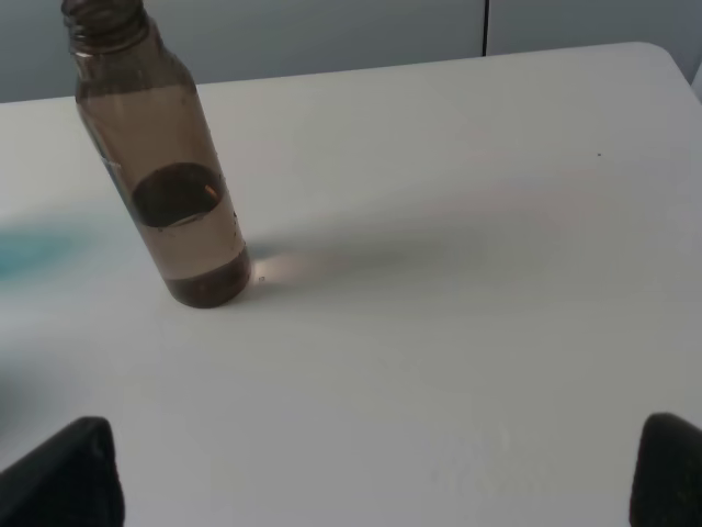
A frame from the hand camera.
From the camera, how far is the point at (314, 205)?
Roughly 51.8 centimeters
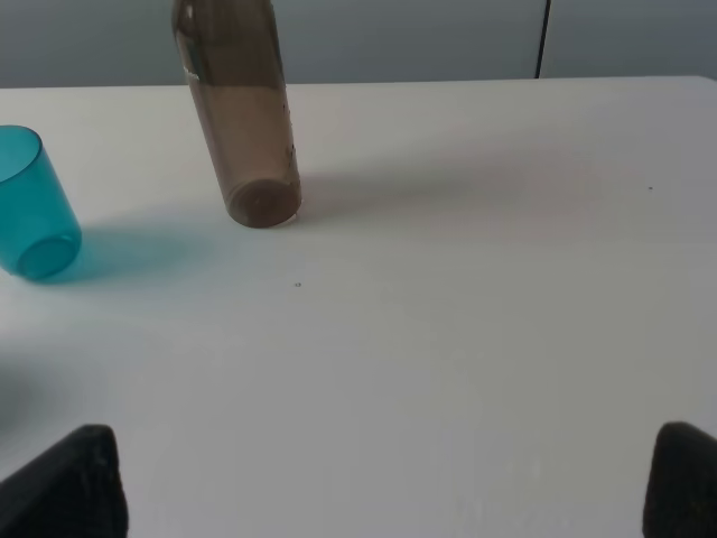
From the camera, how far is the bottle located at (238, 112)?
Roughly 42.4 centimeters
